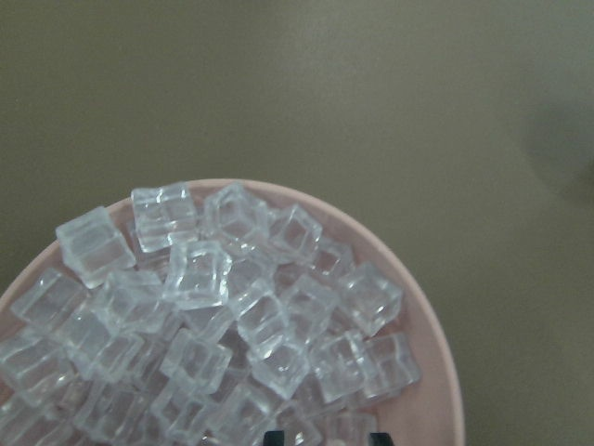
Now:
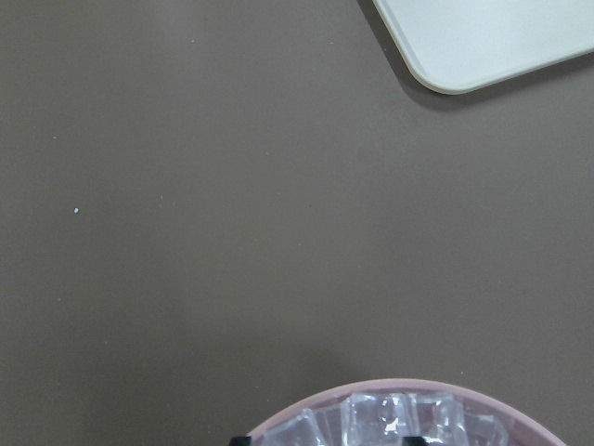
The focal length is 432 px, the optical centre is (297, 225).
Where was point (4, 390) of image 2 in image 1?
out of view
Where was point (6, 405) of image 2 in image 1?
out of view
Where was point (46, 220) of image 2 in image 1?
out of view
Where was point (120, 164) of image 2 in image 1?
out of view
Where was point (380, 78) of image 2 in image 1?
out of view
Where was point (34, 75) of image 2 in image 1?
out of view
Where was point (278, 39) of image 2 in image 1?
out of view
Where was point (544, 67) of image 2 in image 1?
out of view
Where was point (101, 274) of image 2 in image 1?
out of view
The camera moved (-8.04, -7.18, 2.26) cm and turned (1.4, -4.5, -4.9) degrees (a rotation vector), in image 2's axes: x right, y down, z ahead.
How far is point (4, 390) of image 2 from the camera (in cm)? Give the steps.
In image 1: out of view, so can't triangulate
Depth ≈ 26.1 cm
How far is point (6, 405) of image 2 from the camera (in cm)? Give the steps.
In image 1: out of view, so can't triangulate
Depth ≈ 25.8 cm
